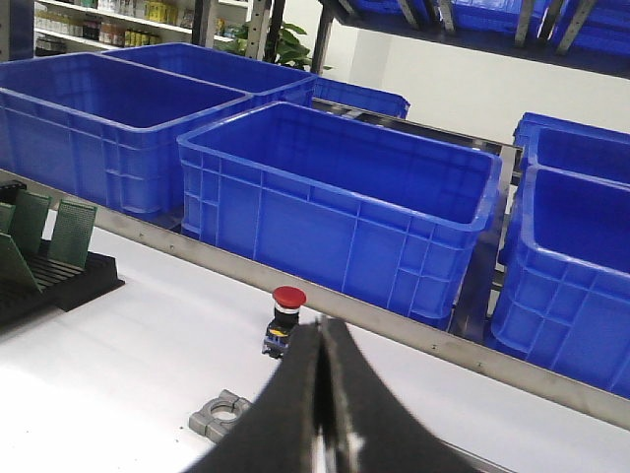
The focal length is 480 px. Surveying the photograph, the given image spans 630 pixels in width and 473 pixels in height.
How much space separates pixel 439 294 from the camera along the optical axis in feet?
1.98

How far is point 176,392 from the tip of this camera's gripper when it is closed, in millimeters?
403

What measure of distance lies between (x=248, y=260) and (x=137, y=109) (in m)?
0.58

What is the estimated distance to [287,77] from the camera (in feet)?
4.14

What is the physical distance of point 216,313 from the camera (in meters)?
0.61

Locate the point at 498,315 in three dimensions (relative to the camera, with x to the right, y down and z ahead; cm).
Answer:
(23.4, 11.3, 61.2)

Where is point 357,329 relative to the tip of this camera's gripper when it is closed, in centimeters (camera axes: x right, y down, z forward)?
(5.8, 10.6, 52.6)

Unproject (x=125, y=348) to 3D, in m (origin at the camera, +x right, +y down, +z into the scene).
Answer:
(-0.198, 0.131, 0.520)

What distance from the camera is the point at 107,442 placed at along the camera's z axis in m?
0.40

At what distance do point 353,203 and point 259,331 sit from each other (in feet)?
0.64

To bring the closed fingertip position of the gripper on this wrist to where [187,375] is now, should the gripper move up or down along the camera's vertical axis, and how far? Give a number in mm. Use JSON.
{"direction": "down", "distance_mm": 122}

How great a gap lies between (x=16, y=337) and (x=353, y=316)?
0.39 meters

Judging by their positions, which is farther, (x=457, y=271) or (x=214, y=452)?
(x=457, y=271)

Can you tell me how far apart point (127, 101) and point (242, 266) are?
0.60m

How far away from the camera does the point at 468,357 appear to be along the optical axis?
1.975ft

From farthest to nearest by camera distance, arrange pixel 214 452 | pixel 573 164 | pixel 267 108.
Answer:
pixel 573 164 → pixel 267 108 → pixel 214 452

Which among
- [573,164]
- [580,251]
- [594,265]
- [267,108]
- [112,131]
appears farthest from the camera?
[573,164]

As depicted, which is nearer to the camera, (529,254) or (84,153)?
(529,254)

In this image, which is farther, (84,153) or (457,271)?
(84,153)

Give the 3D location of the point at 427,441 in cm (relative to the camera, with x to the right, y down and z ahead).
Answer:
(1.6, 3.0, 6.8)

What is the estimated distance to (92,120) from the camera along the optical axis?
2.361 feet

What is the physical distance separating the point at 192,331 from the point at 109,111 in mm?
739

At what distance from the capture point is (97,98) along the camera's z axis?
1.10 m

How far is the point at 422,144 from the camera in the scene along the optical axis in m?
0.84

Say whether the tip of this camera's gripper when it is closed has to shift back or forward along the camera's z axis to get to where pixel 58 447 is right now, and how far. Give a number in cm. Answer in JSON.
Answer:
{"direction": "forward", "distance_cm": 27.3}

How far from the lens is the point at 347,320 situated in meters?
0.65

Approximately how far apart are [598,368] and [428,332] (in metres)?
0.19
